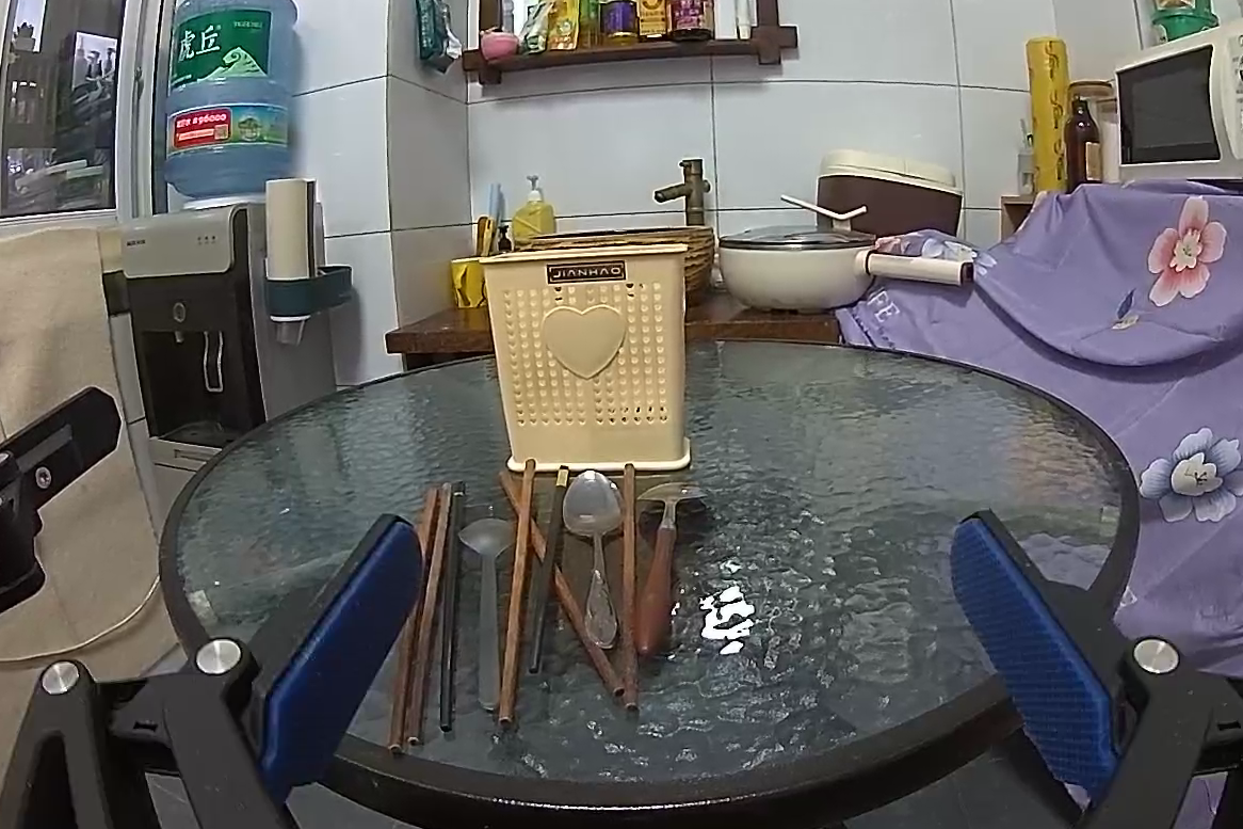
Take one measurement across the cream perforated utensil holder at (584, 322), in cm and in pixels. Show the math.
Real size ≈ 13.1 cm
Opposite edges: (496, 360), (683, 356)
Apparent size = √((683 - 496)² + (360 - 356)²) = 187 px
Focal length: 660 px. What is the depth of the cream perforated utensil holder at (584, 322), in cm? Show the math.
Distance from the camera = focal length × real size / apparent size = 660 × 13.1 / 187 = 46.2 cm
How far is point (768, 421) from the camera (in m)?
0.565
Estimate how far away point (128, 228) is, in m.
0.863
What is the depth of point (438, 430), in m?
0.565
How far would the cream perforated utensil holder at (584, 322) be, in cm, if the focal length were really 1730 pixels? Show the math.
Distance from the camera = focal length × real size / apparent size = 1730 × 13.1 / 187 = 121.2 cm
